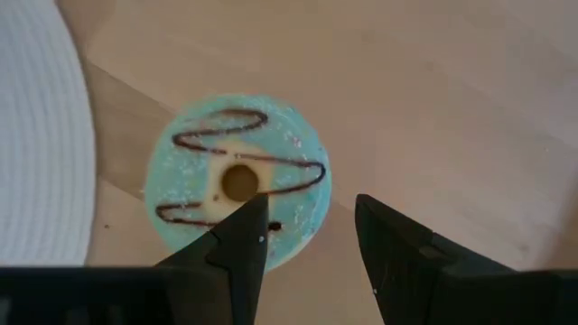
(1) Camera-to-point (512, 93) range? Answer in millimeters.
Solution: 154 mm
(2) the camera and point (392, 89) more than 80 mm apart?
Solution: yes
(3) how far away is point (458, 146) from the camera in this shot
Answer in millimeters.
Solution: 151 mm
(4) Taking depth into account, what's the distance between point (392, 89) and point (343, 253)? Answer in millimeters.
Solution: 87 mm
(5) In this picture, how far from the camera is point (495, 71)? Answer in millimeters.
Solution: 154 mm
